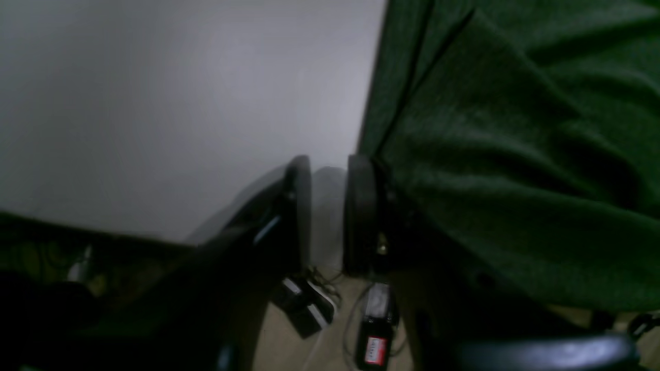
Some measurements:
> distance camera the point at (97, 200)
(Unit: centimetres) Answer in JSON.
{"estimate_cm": 10}
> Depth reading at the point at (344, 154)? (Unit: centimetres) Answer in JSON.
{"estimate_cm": 11}
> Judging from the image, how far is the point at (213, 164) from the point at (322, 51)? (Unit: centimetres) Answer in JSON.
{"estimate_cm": 6}
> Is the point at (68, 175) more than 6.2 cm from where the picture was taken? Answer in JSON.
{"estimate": true}
